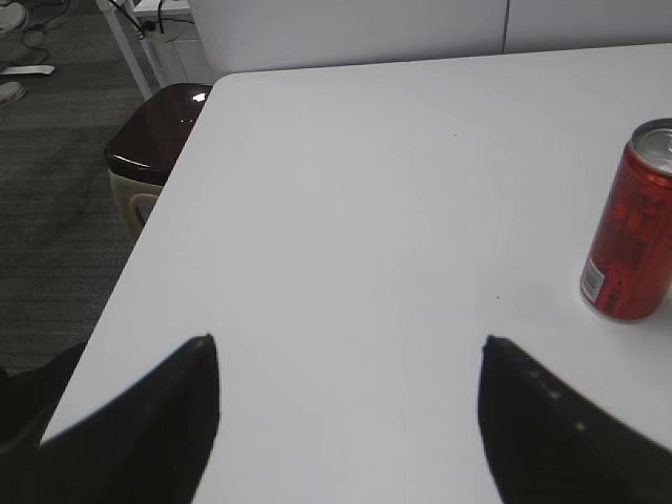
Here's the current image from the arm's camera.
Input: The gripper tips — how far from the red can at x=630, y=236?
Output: 27.3 centimeters
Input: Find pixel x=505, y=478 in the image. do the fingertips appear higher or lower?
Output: higher
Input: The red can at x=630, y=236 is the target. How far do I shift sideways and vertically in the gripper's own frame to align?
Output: right by 17.8 centimeters; down by 4.1 centimeters
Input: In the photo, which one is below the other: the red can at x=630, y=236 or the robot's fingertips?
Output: the robot's fingertips
